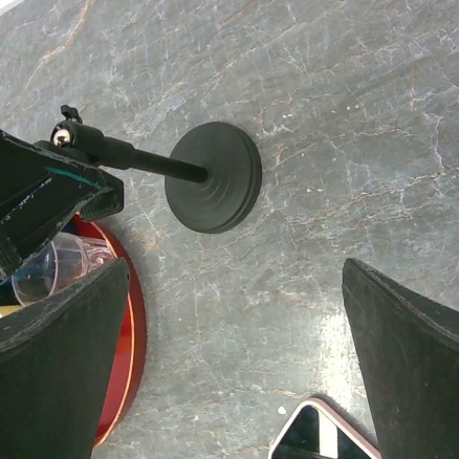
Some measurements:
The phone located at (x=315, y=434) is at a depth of 33 centimeters.
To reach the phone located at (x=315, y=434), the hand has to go right.
